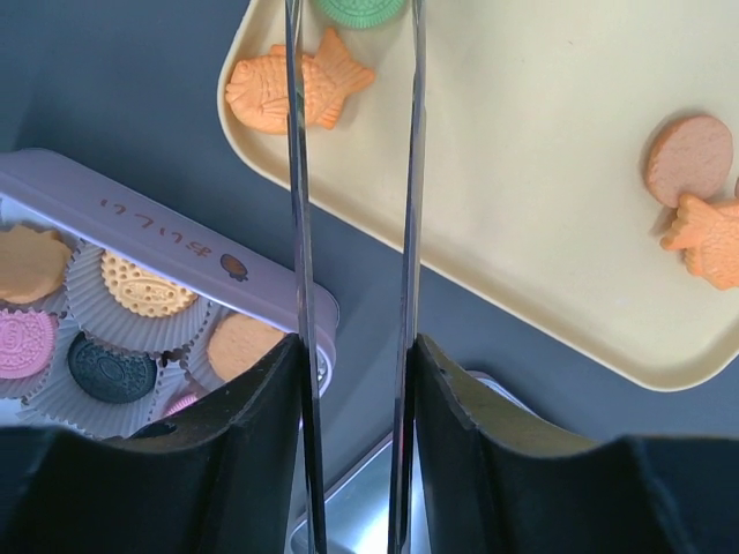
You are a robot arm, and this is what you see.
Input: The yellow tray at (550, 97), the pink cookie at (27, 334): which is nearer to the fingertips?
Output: yellow tray
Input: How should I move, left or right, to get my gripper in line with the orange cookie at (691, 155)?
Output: right
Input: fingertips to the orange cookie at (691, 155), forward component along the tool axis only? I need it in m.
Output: 0.103
